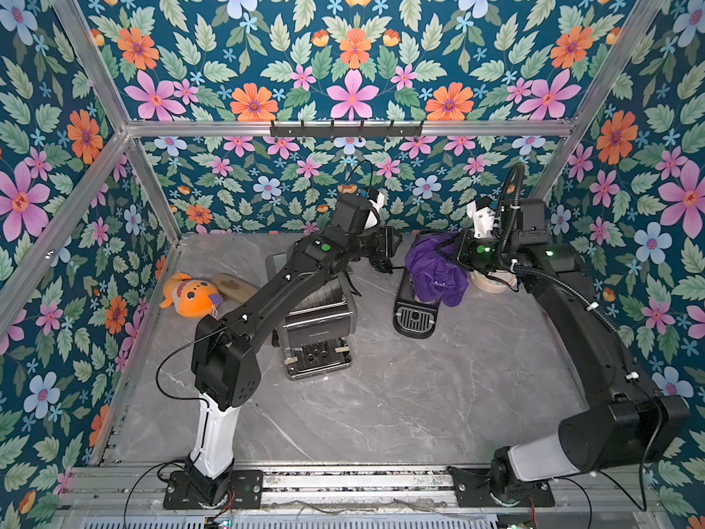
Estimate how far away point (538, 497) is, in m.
0.735
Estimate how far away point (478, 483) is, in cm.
74.7
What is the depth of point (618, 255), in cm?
84.3
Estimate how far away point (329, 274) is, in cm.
61.5
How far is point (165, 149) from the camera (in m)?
1.011
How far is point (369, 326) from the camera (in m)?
1.005
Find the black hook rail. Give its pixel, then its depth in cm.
(362, 131), 93.3 cm
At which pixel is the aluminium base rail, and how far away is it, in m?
(590, 504), 0.689 m
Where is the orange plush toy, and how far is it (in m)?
(196, 298), 0.956 m
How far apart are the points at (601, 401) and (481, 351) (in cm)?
53.3
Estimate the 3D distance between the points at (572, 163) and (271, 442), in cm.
108.1
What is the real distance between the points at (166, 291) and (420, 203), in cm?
83.1
